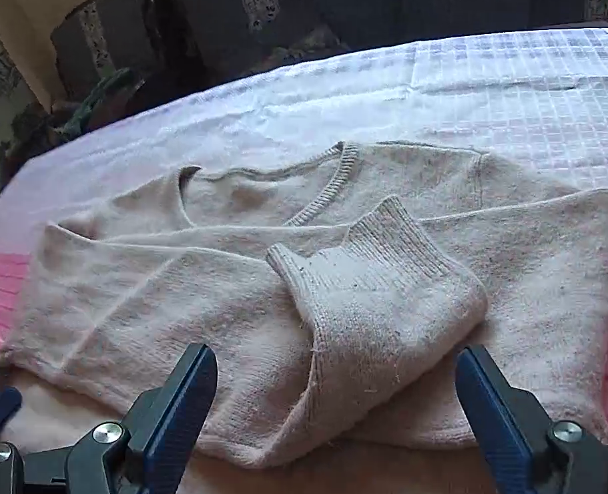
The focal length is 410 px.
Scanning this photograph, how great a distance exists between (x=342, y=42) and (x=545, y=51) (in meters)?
0.879

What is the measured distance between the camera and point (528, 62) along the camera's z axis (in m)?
0.320

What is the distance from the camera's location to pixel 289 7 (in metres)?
1.081

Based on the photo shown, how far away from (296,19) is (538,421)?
125.6 cm

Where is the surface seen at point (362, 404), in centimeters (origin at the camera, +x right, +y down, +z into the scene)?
(2.3, 6.4, 15.6)

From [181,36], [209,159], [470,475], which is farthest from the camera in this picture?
[181,36]

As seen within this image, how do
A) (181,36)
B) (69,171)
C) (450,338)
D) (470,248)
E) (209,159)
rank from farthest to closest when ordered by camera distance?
(181,36) → (69,171) → (209,159) → (470,248) → (450,338)

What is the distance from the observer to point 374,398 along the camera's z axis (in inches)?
6.19

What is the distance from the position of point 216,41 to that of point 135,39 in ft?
1.121

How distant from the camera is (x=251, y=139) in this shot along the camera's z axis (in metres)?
0.381

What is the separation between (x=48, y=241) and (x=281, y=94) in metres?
0.288

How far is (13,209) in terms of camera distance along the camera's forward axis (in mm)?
557

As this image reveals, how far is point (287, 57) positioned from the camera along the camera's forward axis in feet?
3.576

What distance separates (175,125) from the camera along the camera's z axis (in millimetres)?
472

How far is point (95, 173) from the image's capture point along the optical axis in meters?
0.484

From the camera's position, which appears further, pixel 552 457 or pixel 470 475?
pixel 470 475

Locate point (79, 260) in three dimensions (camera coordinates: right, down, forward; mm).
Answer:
(-205, 13, 336)

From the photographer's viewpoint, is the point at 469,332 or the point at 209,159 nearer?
the point at 469,332

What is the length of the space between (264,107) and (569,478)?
1.370ft

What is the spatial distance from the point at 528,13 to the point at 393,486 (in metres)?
1.117

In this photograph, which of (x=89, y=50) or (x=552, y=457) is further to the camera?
(x=89, y=50)

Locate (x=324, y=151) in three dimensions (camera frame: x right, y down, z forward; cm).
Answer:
(1.6, -7.7, 32.7)

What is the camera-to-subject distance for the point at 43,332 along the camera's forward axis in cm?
29.0
